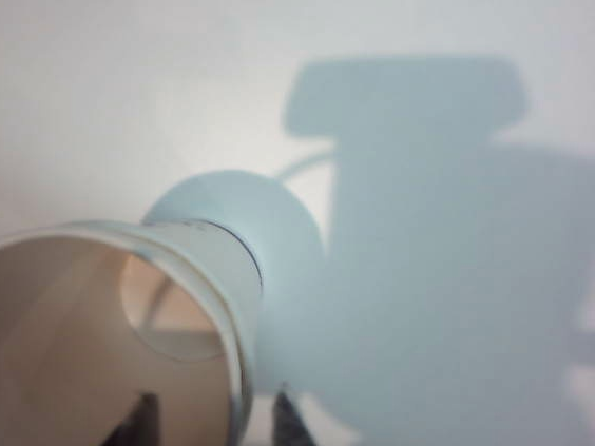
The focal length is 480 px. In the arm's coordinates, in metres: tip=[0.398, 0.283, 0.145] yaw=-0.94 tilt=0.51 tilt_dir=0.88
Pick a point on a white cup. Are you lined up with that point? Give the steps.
White cup: pixel (69, 321)
Going straight down, the gripper lands at: (278, 287)
Gap right in the image ≈ -0.058 m
Gap up in the image ≈ -0.001 m
Image right, in the arm's axes = (cos(yaw), sin(yaw)) = (cos(-0.94), sin(-0.94)) = (0.590, -0.808)
Image up, in the arm's axes = (-sin(yaw), cos(yaw)) = (0.808, 0.590)
Move = gap right × image right + gap up × image up = -0.058 × (0.590, -0.808) + (-0.001) × (0.808, 0.590) = (-0.035, 0.046) m
Target = tip + move = (0.398, 0.283) + (-0.035, 0.046) = (0.363, 0.329) m
Distance to move = √((-0.035)² + 0.046²) = 0.058 m
Lined up (within 0.02 m)? 0.058 ≥ 0.02, so no
